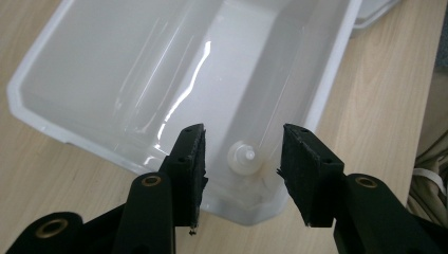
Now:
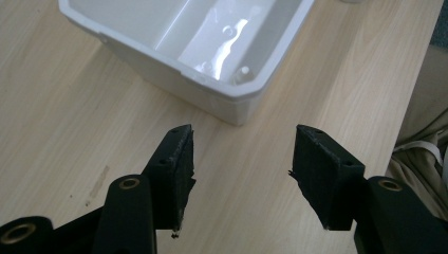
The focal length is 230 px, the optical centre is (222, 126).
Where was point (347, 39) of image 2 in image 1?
[347, 79]
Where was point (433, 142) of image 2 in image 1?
[435, 170]
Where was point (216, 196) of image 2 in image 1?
out of view
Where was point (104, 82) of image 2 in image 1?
hidden
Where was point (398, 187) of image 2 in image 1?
on the gripper
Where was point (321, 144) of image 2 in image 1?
on the gripper
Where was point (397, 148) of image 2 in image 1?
hidden
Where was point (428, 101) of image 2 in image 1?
[425, 126]
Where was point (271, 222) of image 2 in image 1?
out of view
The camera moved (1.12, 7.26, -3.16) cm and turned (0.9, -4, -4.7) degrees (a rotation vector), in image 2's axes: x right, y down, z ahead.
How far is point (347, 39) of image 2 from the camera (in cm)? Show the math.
Same point in image 1: (347, 79)
Lens distortion: small
Without the rotation = (347, 79) rotated by (-0.9, 4, 4.7) degrees = (372, 92)
Shift in y = 92 − 39 = 53 px
Pixels from centre = 92 − 126 = -34 px
Depth = (focal length × move down − pixels from centre × move ahead) ÷ shift = (230 × 7.26 − (-34) × (-3.16)) ÷ 53 = (1669.8 − 107.44) ÷ 53 = 1562.36 ÷ 53 = 29.5 cm
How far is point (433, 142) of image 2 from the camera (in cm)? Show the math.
Same point in image 1: (435, 170)
Lens distortion: small
Without the rotation = (435, 170) rotated by (-0.9, 4, 4.7) degrees = (463, 196)
Shift in y = 196 − 142 = 54 px
Pixels from centre = 196 − 126 = 70 px
Depth = (focal length × move down − pixels from centre × move ahead) ÷ shift = (230 × 7.26 − 70 × (-3.16)) ÷ 54 = (1669.8 − (-221.2)) ÷ 54 = 1891 ÷ 54 = 35.0 cm
